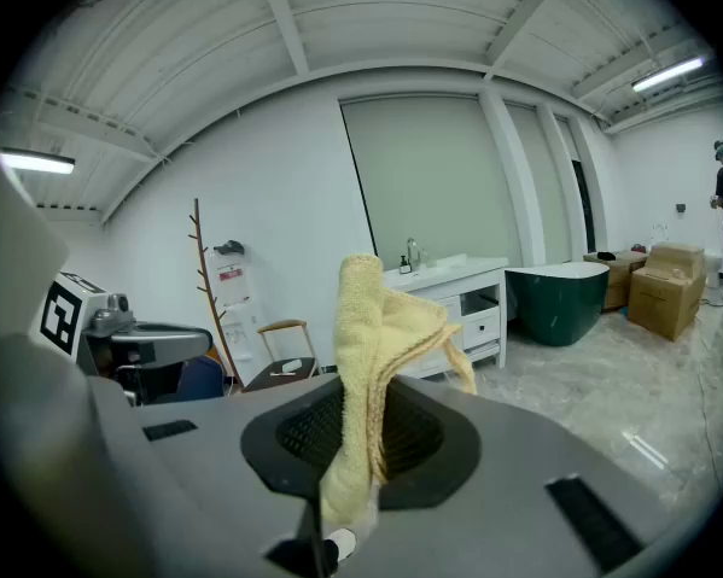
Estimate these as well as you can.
**How far would I have to move to get from the point at column 227, row 159 to the point at column 421, row 184 in a straight line in meters? Number only.**
1.97

**How far from the camera would you say the point at column 466, row 194 is in meters? Number only.**
1.52

**From this vantage point, how far off is the point at column 240, row 252 in meters? Number only.**
1.41

**Where along the depth axis is the point at column 379, row 249, counting from the camera in meters? Number only.**
1.61

